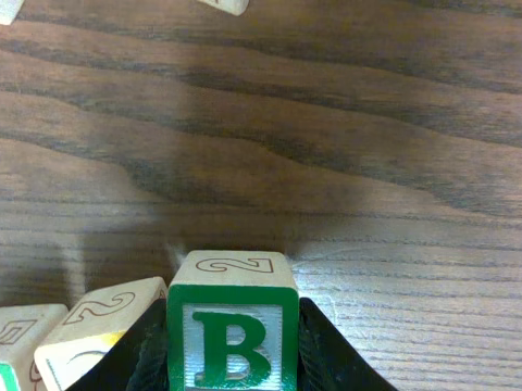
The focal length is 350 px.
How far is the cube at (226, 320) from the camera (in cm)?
7.8
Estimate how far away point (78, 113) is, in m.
0.106
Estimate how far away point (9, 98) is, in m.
0.107
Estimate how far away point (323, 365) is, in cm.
6.4
